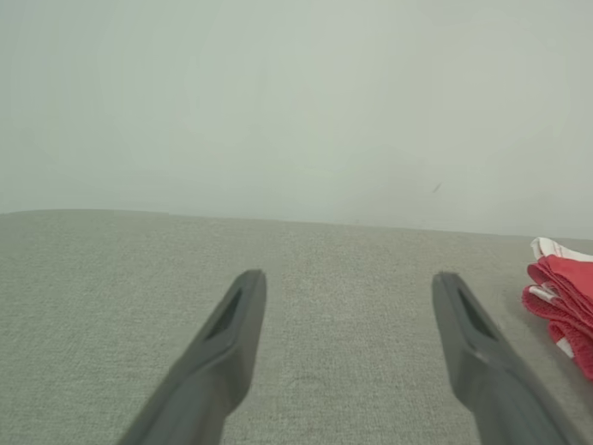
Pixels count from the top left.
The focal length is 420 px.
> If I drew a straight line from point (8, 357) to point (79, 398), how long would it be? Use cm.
approx. 6.3 cm
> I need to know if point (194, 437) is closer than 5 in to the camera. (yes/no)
yes
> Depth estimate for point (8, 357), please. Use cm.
approx. 25.5 cm
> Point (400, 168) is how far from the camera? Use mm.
approx. 627 mm
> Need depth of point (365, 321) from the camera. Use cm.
approx. 29.0 cm
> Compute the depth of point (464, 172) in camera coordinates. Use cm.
approx. 62.9 cm
